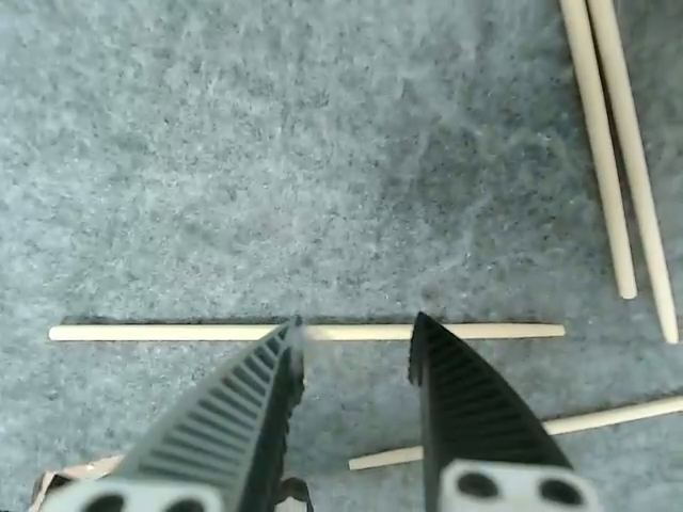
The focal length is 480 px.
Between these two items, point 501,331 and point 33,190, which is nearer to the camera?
point 33,190

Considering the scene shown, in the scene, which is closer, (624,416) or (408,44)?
(408,44)

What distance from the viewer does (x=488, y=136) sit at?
15.6 centimetres

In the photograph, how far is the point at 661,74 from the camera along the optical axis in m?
0.149

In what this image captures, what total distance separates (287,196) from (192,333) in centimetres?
6.6

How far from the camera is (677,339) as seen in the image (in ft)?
0.623

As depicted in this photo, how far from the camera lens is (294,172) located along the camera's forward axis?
0.526 ft

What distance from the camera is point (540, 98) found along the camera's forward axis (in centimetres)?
15.1

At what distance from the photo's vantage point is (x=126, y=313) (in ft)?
0.603

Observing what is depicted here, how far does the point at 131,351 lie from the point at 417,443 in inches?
5.06

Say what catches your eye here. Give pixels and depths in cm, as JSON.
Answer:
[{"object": "single chopstick", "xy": [161, 334], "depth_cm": 18.4}]

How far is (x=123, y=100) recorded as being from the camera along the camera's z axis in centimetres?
15.0

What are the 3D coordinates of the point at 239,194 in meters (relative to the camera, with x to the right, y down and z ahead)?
(-0.034, -0.021, 0.163)

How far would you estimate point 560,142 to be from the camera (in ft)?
0.517

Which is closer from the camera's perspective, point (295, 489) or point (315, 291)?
point (315, 291)

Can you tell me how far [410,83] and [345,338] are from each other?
0.315 feet

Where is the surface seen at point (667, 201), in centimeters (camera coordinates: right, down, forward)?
(11.4, -2.0, 16.8)

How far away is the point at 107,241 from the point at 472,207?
0.128m
